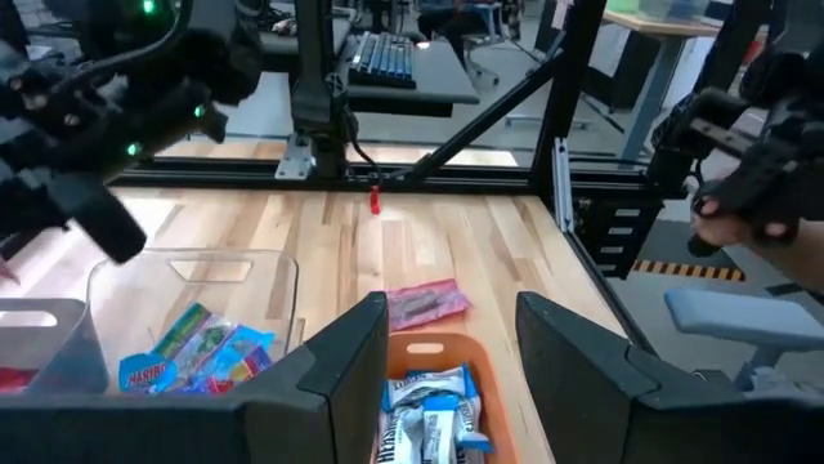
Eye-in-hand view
alignment move for the orange tray at (421, 349) (cm)? No need to be exact. 1 left; 17 down
The distance from the gripper fingertips to the red candy packet at (421, 303) is what (cm)? No need to be exact. Just the number. 38
Tool tip moves 53 cm along its heading. Still short of the orange tray at (421, 349) afterwards? (yes/no) No
